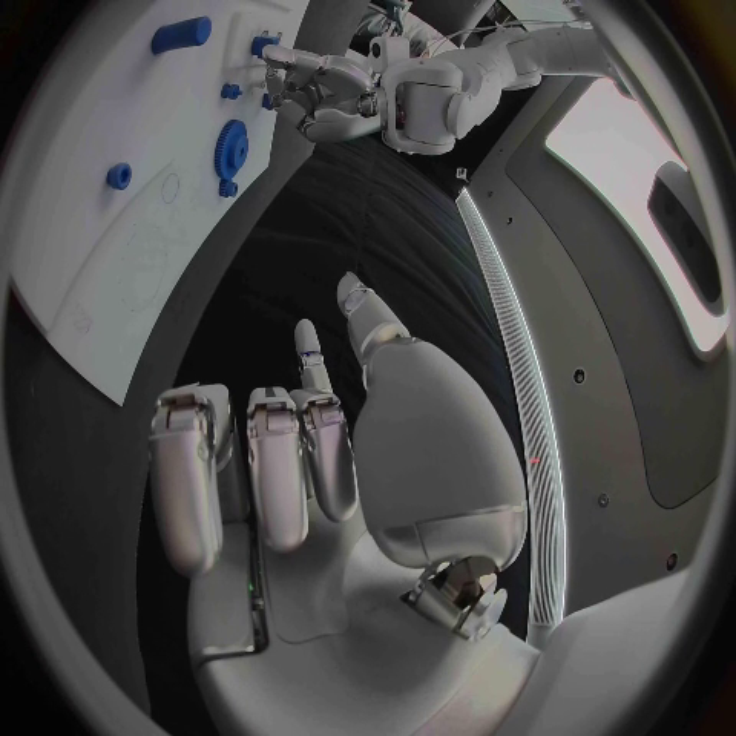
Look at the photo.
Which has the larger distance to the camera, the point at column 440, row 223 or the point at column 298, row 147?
The point at column 440, row 223.

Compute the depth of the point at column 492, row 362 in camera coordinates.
119.8cm.

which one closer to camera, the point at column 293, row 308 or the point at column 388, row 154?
The point at column 293, row 308.

